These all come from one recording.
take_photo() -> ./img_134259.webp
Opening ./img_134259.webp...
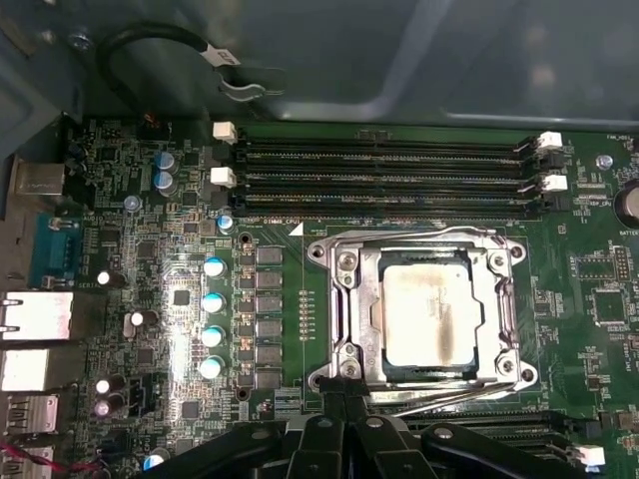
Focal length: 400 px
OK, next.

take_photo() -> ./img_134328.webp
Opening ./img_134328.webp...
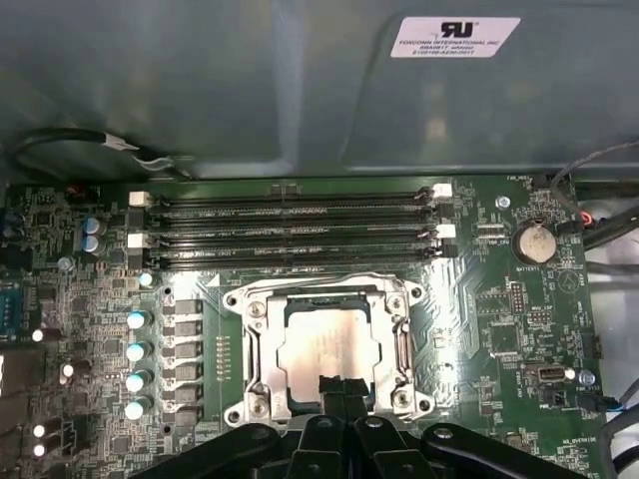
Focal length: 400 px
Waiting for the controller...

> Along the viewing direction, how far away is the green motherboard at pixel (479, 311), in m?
0.21 m
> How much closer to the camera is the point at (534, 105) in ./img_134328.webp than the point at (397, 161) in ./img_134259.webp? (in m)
0.04 m
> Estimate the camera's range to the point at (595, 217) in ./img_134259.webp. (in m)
0.20 m
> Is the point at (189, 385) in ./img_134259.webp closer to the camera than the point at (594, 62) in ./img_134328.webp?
no
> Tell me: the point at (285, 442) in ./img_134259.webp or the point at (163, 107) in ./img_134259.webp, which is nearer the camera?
the point at (285, 442) in ./img_134259.webp
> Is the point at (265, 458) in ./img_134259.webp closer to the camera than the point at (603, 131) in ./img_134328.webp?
yes
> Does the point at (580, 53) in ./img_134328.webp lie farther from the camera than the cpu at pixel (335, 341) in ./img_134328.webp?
no
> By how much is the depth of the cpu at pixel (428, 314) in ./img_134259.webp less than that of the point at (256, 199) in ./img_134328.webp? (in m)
0.04 m
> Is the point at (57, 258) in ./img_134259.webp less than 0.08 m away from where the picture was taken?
no
